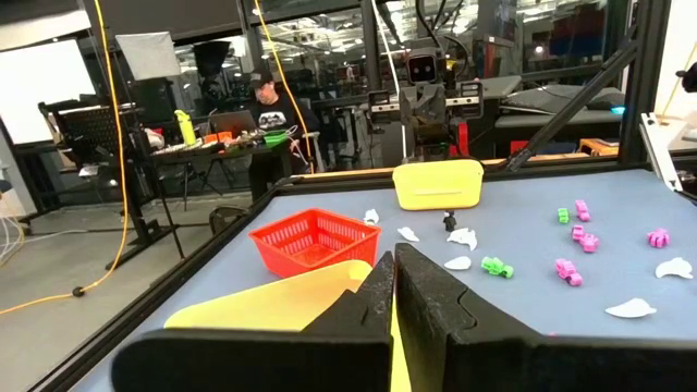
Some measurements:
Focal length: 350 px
Query: how far away is the point at <520, 54> from the camera in this shot
Report lengths in m. A rough figure will do. Just the number.
Result: 3.5
Query: Find the distance between the point at <111, 304> and the camera. Report lengths in m. A rough figure will do. Just the number.
Result: 2.1
Query: Which is farther from the spot the photo was taken from, the point at <127, 181> or the point at <627, 129>?
Result: point at <127, 181>
